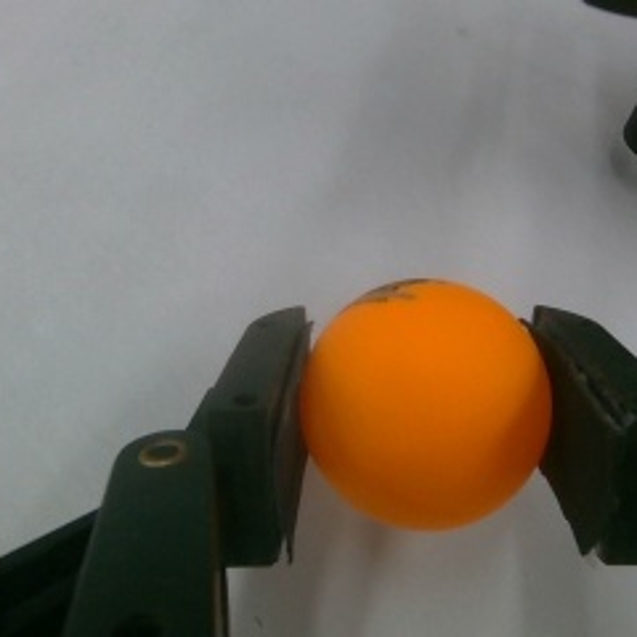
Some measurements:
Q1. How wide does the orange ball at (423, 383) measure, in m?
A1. ~0.032 m

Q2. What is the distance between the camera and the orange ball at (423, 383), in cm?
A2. ~7.0 cm

